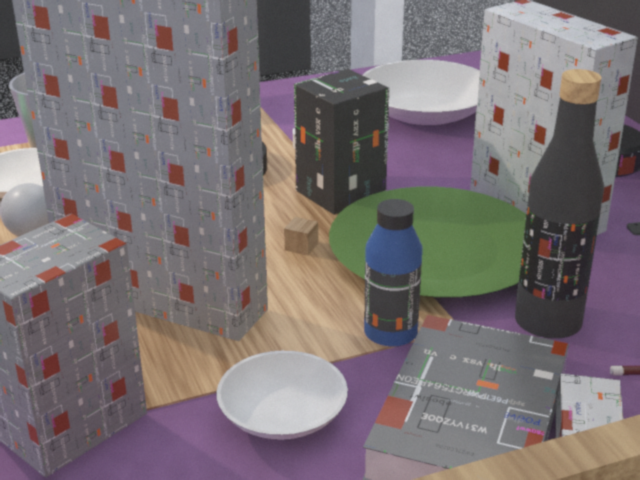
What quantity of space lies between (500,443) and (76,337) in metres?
0.309

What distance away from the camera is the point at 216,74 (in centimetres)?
74.7

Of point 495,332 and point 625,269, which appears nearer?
point 495,332

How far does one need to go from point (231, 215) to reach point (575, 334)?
1.054ft

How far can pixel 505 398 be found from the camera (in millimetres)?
757

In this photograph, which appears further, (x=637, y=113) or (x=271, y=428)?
(x=637, y=113)

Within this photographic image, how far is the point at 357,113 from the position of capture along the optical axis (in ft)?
3.350

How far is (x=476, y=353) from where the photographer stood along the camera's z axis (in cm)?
80.5

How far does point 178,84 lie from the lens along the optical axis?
2.515 ft

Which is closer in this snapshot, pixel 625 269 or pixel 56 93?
pixel 56 93

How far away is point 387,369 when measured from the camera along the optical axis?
839mm

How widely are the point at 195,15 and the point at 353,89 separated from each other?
1.062 feet

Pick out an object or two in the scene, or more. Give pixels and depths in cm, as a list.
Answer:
- box (66, 343): 69.8 cm
- ball (24, 209): 98.6 cm

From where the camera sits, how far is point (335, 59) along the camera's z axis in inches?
132.27

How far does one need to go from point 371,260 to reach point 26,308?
11.49 inches

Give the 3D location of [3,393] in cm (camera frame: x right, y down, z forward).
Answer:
(-22.7, 11.0, 71.9)

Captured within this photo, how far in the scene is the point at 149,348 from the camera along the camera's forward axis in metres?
0.862

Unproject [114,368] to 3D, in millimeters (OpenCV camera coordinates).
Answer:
(-152, 95, 743)
